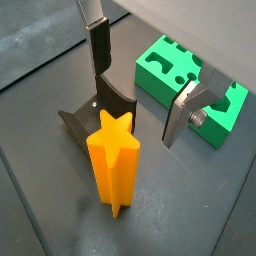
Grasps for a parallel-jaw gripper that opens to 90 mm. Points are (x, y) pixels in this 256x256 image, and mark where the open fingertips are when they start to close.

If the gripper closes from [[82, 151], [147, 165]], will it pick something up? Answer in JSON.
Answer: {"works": true}

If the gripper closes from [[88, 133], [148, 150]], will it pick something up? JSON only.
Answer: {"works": true}

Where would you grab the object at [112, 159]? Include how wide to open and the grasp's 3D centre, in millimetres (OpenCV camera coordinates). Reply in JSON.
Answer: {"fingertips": [[81, 160], [145, 153]], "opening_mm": 74, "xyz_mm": [-13, 25, 181]}

